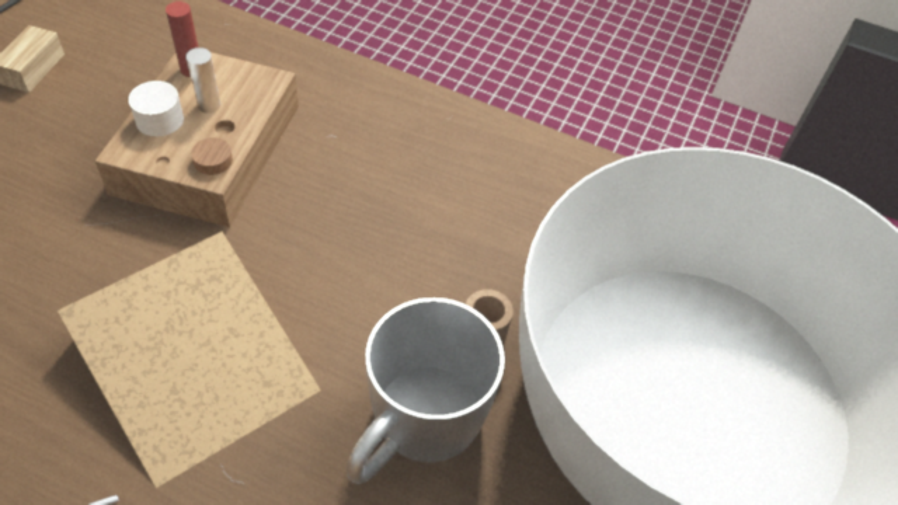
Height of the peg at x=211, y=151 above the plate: 1.0 cm
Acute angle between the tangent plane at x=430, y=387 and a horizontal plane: 0 degrees
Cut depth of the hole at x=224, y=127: 0.7 cm
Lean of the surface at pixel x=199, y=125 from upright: 90 degrees
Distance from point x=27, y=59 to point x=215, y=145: 20.8 cm
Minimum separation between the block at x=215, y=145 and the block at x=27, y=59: 11.4 cm
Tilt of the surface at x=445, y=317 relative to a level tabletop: 89 degrees
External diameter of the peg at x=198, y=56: 1.8 cm
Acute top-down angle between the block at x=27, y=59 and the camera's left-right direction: 73 degrees
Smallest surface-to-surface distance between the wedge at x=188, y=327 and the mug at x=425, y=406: 3.9 cm
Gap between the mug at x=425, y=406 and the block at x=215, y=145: 17.3 cm
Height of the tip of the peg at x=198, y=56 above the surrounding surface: 4.9 cm
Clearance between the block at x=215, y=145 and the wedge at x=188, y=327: 3.3 cm
